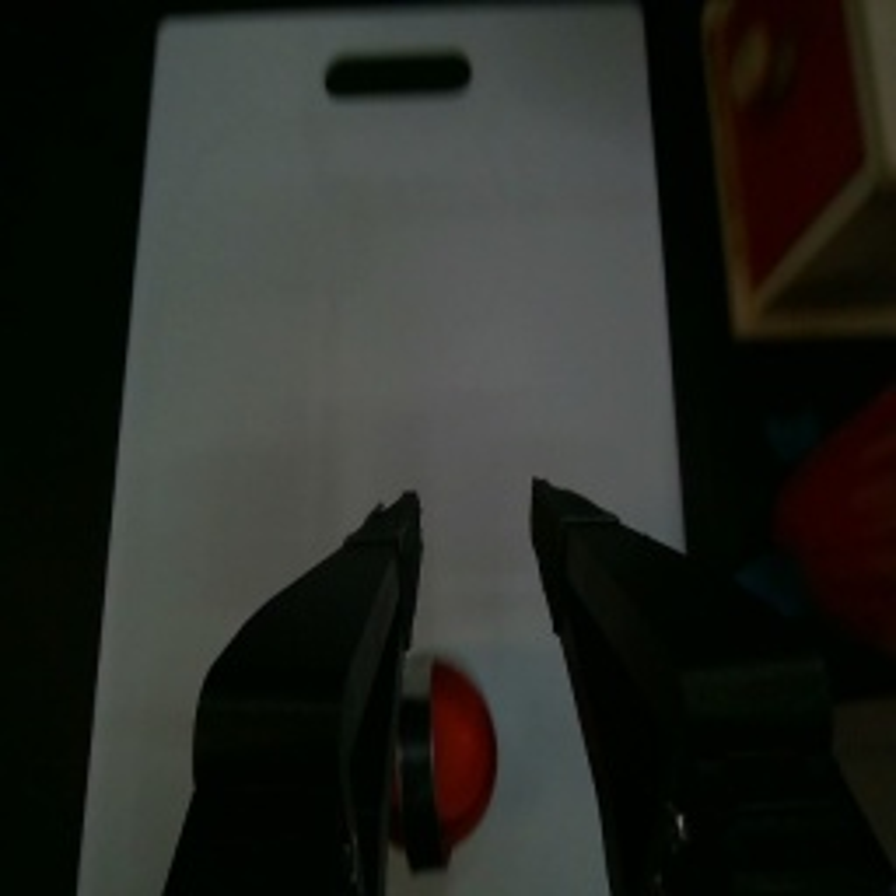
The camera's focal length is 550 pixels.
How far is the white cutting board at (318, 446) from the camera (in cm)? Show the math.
Physical span ≈ 26.8 cm
Edges: (125, 429), (675, 480)
Apparent span = √((675 - 125)² + (480 - 429)²) = 552 px
Distance = focal length · physical span / apparent span = 550 · 26.8 / 552 = 26.7 cm
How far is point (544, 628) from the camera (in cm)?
24.7
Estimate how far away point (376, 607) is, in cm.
9.0
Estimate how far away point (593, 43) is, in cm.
30.1
